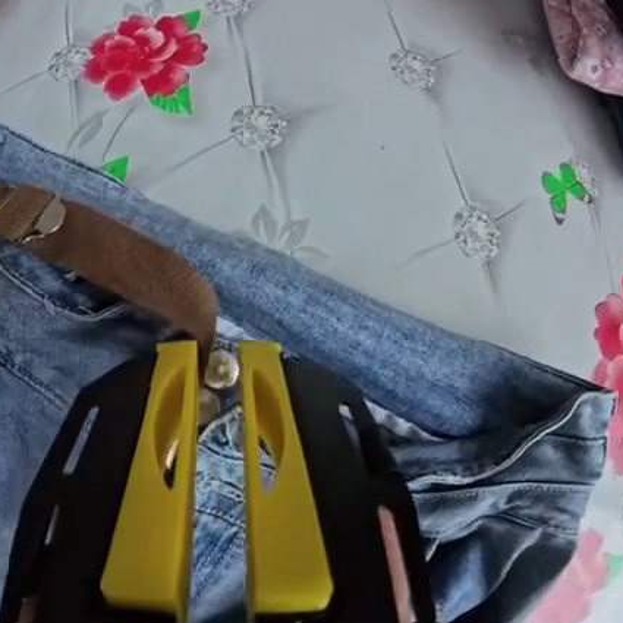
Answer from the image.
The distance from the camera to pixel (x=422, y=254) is 205 mm.
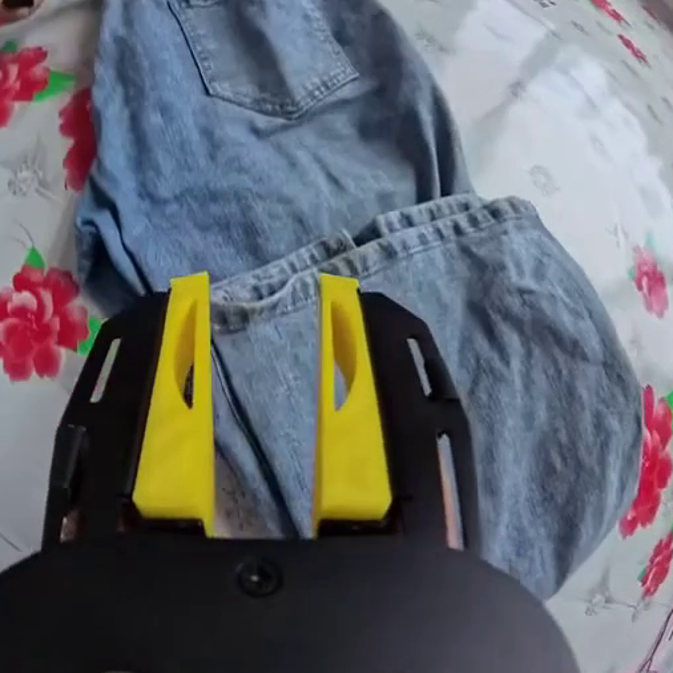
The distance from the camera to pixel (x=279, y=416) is 192 mm.
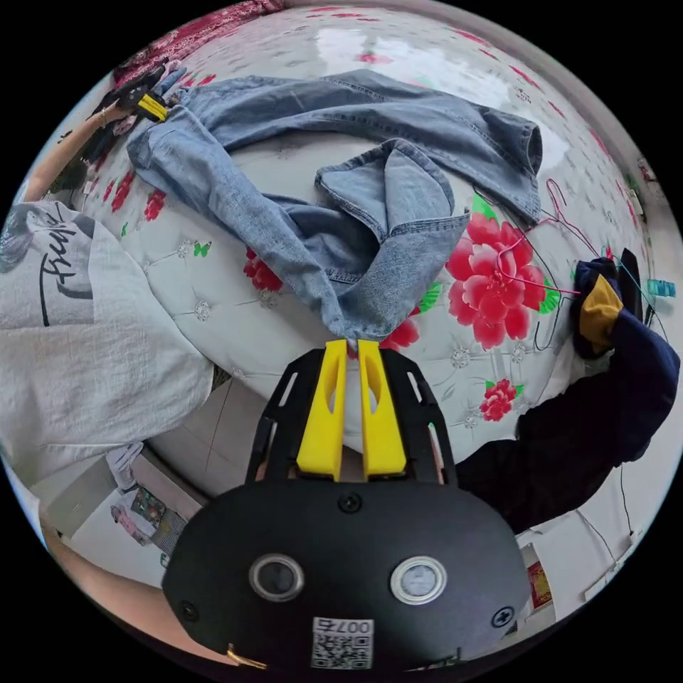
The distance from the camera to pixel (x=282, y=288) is 238 mm.
